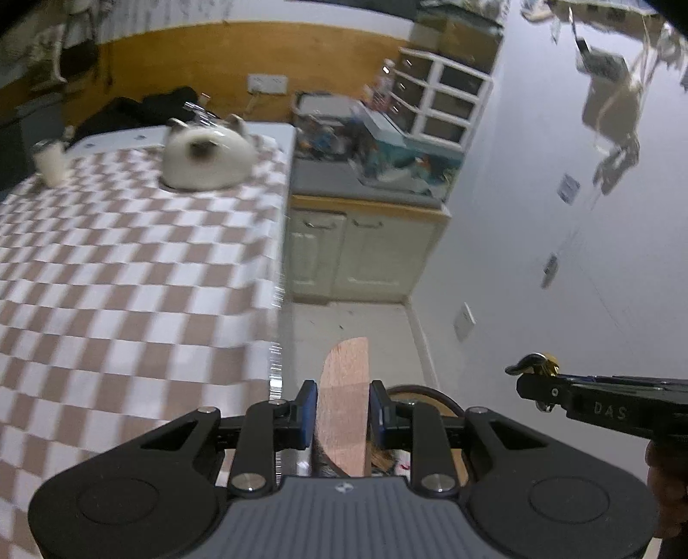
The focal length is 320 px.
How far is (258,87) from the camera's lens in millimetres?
1120

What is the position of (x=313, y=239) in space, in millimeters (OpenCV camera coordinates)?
(-104, -257, 1095)

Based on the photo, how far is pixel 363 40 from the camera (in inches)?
39.47

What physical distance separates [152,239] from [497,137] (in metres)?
0.915

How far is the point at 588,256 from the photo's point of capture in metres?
0.500

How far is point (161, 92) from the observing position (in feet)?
3.371

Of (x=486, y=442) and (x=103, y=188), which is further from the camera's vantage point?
(x=103, y=188)

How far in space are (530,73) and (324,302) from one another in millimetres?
1155

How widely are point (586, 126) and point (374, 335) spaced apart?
106.6cm

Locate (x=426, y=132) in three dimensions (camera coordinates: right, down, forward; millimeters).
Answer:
(261, -570, 872)

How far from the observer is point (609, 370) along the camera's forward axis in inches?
17.22

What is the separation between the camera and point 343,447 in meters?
0.123

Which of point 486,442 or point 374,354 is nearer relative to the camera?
point 486,442

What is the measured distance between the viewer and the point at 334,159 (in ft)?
3.630

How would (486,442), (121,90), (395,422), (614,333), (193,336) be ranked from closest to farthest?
(486,442) < (395,422) < (193,336) < (614,333) < (121,90)

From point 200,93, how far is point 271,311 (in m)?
1.371

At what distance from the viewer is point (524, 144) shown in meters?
0.656
